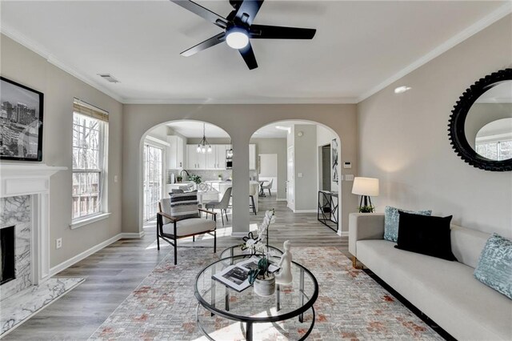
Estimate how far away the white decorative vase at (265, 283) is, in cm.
167.6
